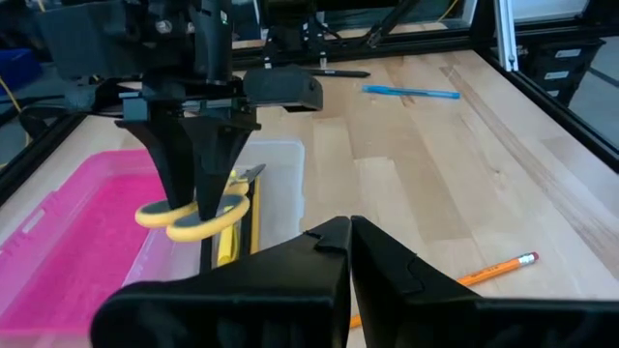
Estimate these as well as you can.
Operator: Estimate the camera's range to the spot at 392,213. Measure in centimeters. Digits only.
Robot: 32.1
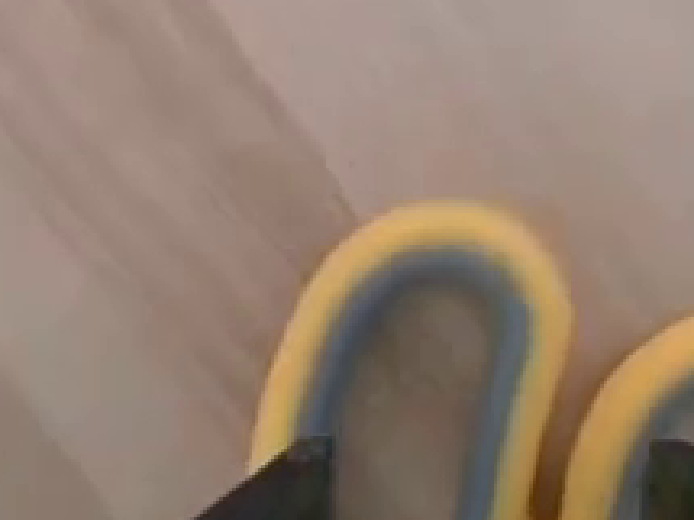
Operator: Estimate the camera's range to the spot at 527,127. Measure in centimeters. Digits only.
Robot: 11.9
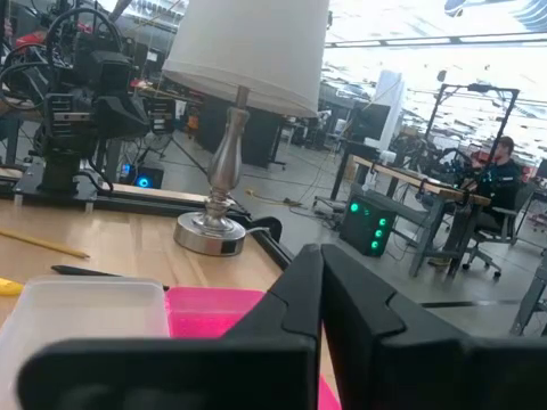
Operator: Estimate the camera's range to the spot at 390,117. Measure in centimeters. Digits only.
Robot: 405.8
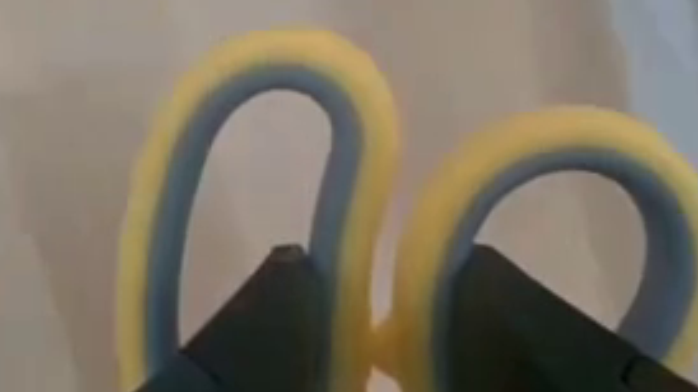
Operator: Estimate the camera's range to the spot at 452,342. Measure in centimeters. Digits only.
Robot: 9.6
